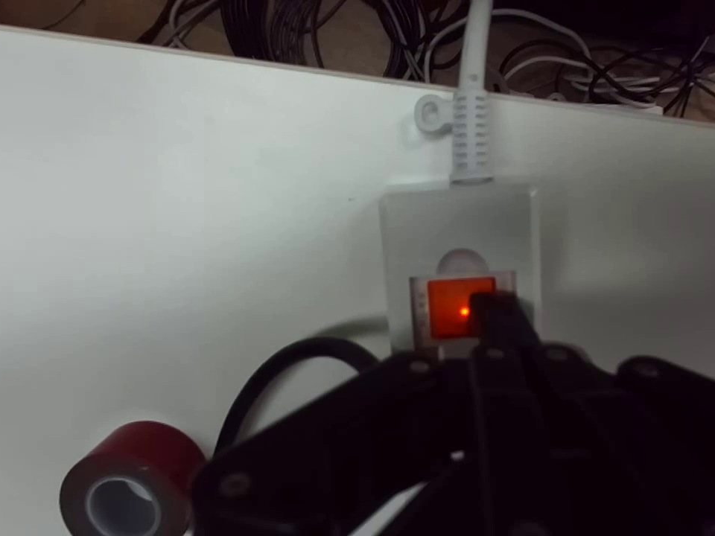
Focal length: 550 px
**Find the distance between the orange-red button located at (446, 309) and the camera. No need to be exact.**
The depth is 7 inches.

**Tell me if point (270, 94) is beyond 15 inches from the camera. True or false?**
false

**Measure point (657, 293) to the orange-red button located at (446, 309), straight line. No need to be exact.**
It's about 3 inches.

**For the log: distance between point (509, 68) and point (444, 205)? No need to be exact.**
30 inches or so.

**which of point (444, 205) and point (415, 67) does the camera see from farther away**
That's point (415, 67).

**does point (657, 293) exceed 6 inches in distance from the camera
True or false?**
true

